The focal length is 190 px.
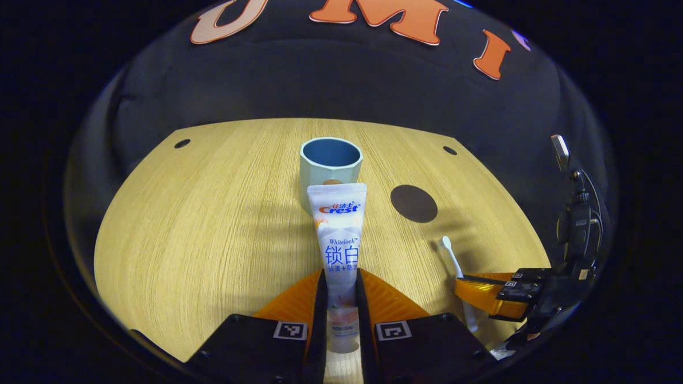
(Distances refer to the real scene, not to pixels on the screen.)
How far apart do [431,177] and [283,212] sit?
0.333m

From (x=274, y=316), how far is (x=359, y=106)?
1.980 ft

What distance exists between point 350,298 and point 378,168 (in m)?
0.316

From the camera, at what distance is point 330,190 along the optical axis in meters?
0.131

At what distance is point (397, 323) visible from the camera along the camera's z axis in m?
0.063

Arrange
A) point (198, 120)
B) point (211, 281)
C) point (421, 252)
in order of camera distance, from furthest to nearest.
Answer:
point (198, 120) → point (421, 252) → point (211, 281)

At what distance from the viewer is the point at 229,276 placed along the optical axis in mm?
175

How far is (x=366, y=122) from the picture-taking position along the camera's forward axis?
22.93 inches

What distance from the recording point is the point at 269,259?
0.206 m

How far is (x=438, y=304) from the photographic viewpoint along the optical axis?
0.572 feet

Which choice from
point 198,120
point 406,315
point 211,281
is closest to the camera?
point 406,315

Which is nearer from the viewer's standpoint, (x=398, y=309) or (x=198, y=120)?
(x=398, y=309)

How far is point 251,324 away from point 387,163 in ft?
1.352

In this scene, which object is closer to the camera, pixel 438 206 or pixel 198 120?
pixel 438 206

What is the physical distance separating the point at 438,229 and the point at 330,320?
0.811ft

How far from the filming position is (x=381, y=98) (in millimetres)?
503

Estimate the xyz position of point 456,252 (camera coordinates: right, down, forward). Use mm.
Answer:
(190, 110, 243)

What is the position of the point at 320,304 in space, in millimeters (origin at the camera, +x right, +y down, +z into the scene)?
(-12, 76, 89)

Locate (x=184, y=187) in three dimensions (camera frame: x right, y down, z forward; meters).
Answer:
(-0.324, -0.016, 0.276)

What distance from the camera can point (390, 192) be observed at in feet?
1.089

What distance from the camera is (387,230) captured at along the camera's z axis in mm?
266

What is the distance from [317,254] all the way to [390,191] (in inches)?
7.63

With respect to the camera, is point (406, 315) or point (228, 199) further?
point (228, 199)
